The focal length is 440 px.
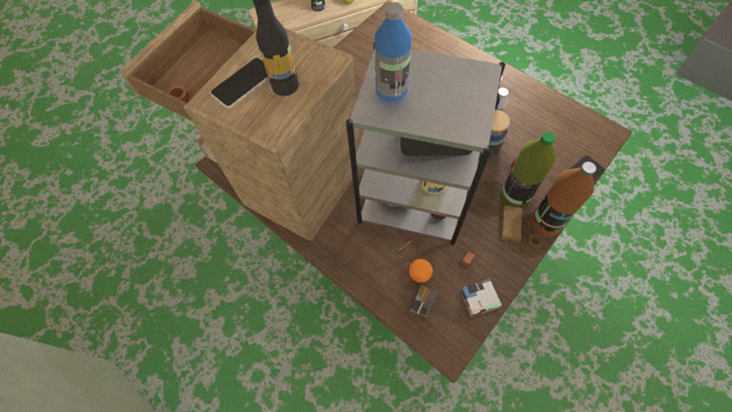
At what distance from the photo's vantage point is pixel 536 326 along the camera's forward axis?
1.79m

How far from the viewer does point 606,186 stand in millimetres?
2075

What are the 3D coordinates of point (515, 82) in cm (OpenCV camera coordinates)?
(52.6, -43.4, 154.6)

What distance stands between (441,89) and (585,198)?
0.46 m

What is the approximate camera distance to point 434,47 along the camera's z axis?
5.357 ft

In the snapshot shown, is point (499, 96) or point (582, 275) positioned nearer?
point (499, 96)

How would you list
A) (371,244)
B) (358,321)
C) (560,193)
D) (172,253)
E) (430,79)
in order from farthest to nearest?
(172,253), (358,321), (371,244), (560,193), (430,79)

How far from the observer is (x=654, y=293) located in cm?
184.2

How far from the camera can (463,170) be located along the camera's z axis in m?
1.01

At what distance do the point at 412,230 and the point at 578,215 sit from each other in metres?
1.11

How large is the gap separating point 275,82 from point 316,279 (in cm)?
115.4

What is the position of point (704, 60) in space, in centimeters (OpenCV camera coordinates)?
(170.9, -73.2, 222.3)

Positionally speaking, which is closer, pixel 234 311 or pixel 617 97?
pixel 234 311

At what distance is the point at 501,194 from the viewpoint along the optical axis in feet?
4.35

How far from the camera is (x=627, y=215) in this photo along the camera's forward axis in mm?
2005

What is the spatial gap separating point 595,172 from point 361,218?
741 millimetres

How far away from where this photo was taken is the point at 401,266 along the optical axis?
1.25 m
